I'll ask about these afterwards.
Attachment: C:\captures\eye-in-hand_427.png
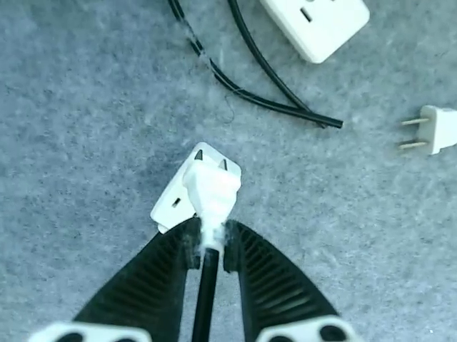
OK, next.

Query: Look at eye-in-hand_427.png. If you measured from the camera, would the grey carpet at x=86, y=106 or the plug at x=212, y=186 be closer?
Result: The plug
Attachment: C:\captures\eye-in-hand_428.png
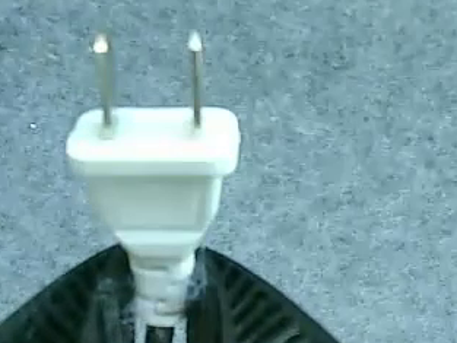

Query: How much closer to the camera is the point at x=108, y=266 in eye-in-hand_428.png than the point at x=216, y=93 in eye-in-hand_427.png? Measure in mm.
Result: 38 mm
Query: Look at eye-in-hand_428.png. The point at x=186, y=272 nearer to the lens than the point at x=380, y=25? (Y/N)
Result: Y
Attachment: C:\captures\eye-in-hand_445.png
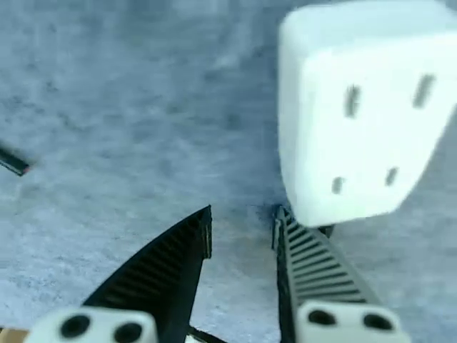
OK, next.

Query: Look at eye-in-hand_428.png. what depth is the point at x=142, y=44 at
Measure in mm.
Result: Approximately 246 mm
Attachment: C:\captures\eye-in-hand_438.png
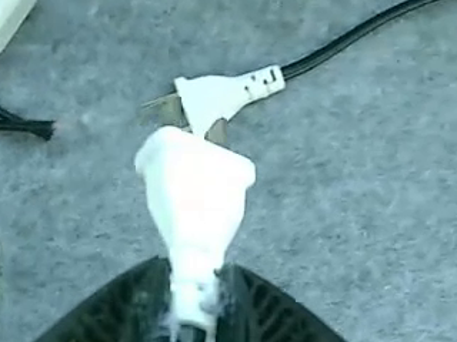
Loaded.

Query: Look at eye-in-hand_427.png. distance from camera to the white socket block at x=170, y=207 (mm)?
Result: Approximately 176 mm
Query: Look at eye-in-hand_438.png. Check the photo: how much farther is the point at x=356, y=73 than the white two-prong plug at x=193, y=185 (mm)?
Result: Approximately 99 mm
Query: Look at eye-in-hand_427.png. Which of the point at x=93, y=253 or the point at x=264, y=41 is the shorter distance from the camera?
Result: The point at x=264, y=41
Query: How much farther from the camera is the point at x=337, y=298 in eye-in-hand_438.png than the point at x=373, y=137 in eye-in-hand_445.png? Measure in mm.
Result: 176 mm
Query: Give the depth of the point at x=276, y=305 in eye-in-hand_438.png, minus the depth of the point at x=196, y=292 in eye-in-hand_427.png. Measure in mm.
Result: -97 mm
